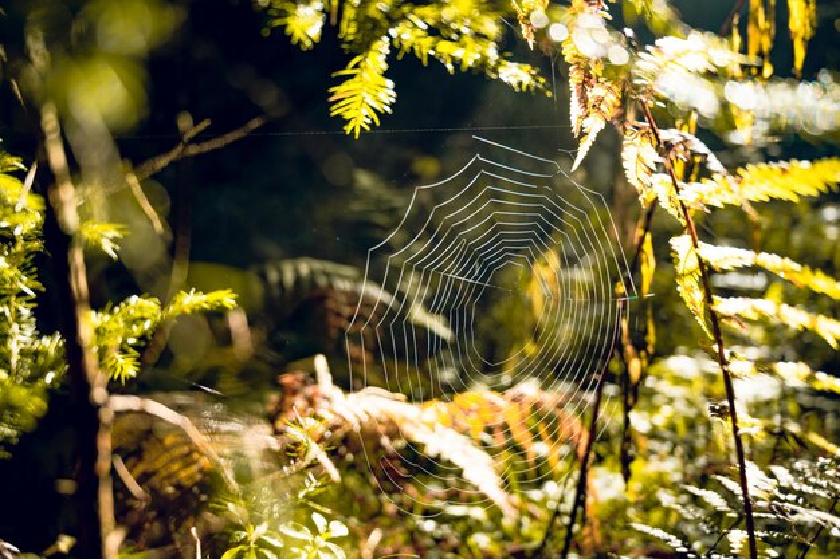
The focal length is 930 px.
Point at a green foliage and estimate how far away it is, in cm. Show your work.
Pixel: (144, 325)
Edge pixels: (95, 350), (228, 290)
Size in the image = √((228 - 95)² + (350 - 290)²) = 146 px
Real size ≈ 11.4 cm
Depth = focal length × real size / size in the image = 930 × 11.4 / 146 = 72.6 cm
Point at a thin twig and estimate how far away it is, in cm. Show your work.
Pixel: (196, 148)
Edge pixels: (134, 172), (273, 117)
Size in the image = √((273 - 134)² + (172 - 117)²) = 149 px
Real size ≈ 11.7 cm
Depth = focal length × real size / size in the image = 930 × 11.7 / 149 = 73.0 cm
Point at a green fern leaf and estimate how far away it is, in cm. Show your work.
Pixel: (690, 280)
Edge pixels: (679, 236), (709, 338)
Size in the image = √((709 - 679)² + (338 - 236)²) = 106 px
Real size ≈ 7.5 cm
Depth = focal length × real size / size in the image = 930 × 7.5 / 106 = 65.8 cm
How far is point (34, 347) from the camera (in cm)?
74.0
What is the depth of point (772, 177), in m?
0.597
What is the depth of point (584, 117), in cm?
65.9
